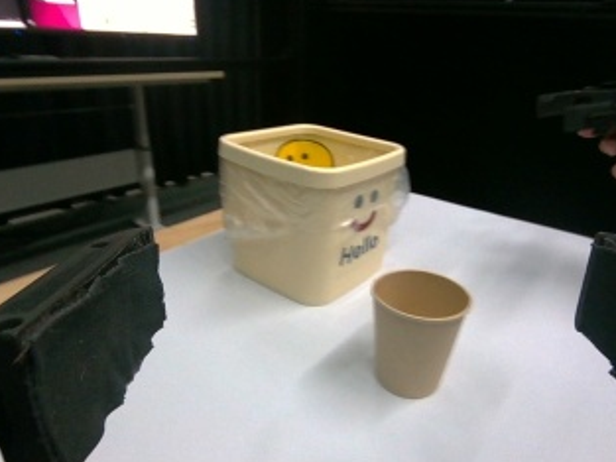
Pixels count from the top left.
In terms of distance to the camera, between the cream square bin at (309, 211) and the tan paper cup at (418, 329) the larger belongs to the cream square bin.
Straight-line distance, the cream square bin at (309, 211) to the tan paper cup at (418, 329): 154mm.
In this image, the depth of point (227, 150) is roughly 441mm.
Between point (506, 115) and point (418, 384), the more distant from the lens is point (506, 115).
Looking at point (95, 160) and point (241, 67), what sits nearer the lens is point (95, 160).
